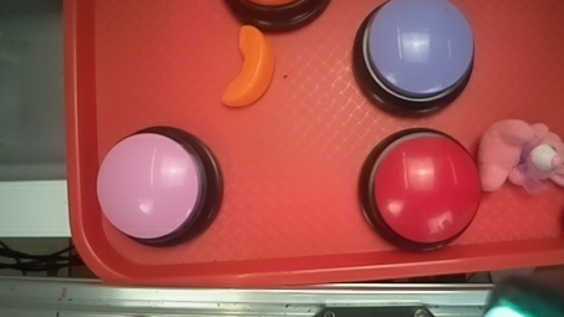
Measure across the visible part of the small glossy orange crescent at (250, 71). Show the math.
Physical span ≈ 5.5 cm
Endpoints: (241, 106), (261, 32)
Span in pixels = √((261 − 241)² + (106 − 32)²) = 77 px
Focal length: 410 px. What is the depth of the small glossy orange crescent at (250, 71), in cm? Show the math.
Distance from the camera = focal length × physical span ÷ span in pixels = 410 × 5.5 ÷ 77 = 29.3 cm
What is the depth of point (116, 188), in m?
0.268
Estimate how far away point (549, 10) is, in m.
0.314
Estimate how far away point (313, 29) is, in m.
0.307
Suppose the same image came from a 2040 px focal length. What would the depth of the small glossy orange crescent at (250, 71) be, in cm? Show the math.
Distance from the camera = focal length × physical span ÷ span in pixels = 2040 × 5.5 ÷ 77 = 145.7 cm
